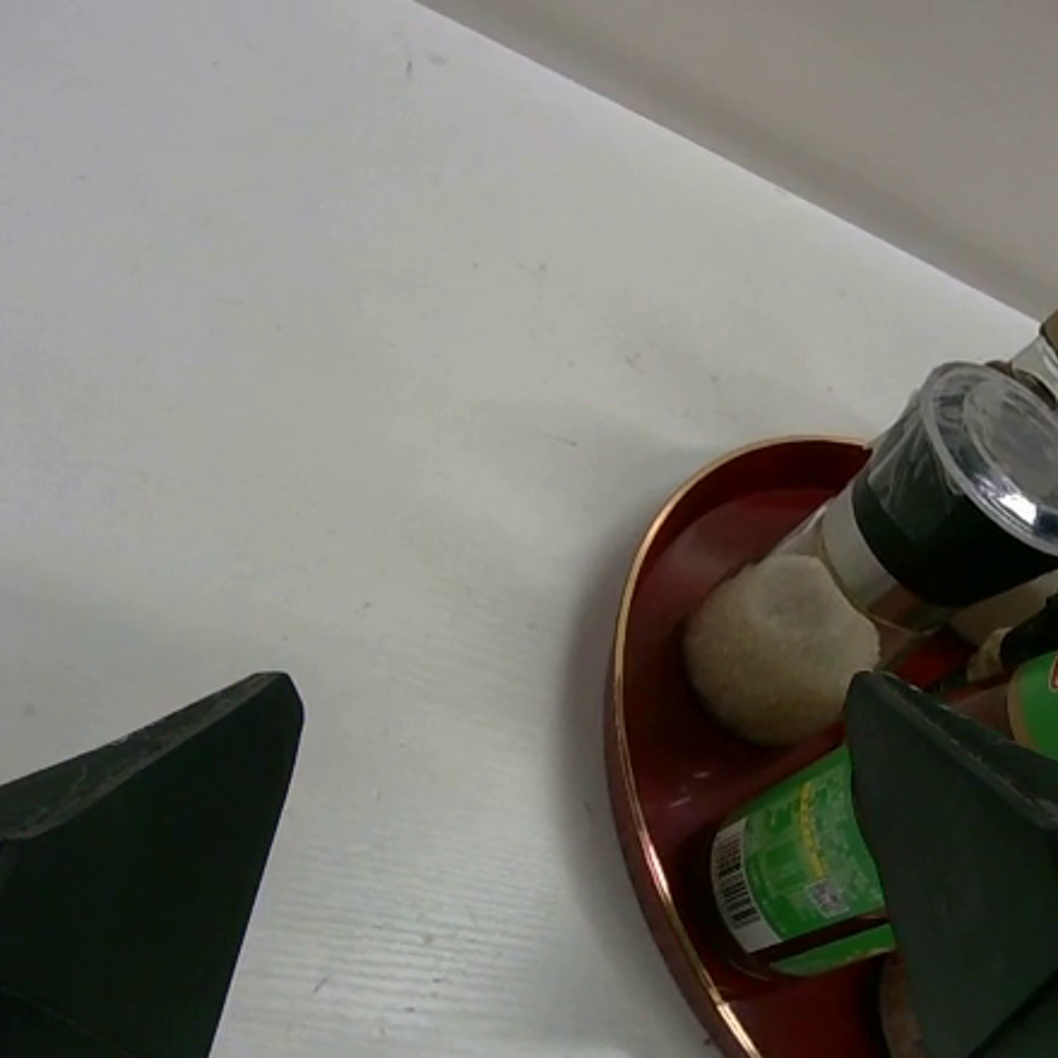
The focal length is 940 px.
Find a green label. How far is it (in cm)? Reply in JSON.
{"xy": [794, 871], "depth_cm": 24.3}
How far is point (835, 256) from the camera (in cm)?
55.0
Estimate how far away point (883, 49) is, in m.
0.518
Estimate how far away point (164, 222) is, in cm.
33.6
